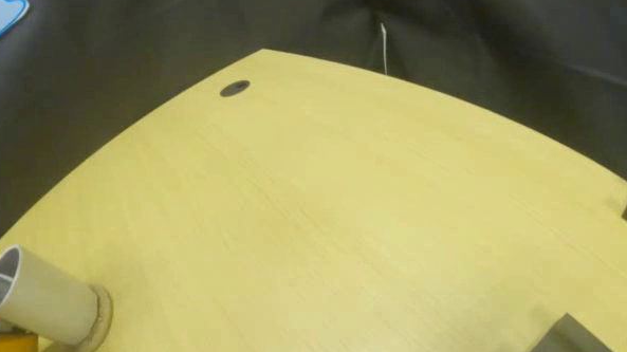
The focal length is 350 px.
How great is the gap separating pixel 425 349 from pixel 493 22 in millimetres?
552

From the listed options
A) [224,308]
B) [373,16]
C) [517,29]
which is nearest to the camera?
[224,308]

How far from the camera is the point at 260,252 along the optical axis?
29.2 cm

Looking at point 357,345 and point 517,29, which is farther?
point 517,29

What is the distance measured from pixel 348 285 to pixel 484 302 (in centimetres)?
10.4

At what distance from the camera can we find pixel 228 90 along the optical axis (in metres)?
0.61

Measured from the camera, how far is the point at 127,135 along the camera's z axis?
61.6 centimetres

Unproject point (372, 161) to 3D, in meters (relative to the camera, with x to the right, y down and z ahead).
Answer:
(0.061, -0.018, 0.345)

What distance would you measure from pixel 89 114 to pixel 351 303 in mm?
652

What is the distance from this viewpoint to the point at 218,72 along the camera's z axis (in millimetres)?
716

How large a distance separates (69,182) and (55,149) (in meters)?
0.09

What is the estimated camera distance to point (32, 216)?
0.53 meters

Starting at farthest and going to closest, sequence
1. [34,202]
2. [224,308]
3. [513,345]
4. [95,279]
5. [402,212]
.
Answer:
[34,202] > [95,279] > [402,212] > [224,308] > [513,345]

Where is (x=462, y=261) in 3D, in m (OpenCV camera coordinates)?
(0.114, 0.068, 0.231)

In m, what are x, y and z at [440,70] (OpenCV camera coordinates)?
(0.258, -0.257, 0.638)

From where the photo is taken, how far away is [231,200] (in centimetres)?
36.0

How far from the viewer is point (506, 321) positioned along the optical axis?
0.18 metres

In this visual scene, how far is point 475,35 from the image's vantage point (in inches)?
19.95

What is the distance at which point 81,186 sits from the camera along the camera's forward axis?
0.53 meters

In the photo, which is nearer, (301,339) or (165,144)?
(301,339)

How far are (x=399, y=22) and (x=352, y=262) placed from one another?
61.6 centimetres

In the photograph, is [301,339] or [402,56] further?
[402,56]

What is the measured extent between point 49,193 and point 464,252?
2.487 feet
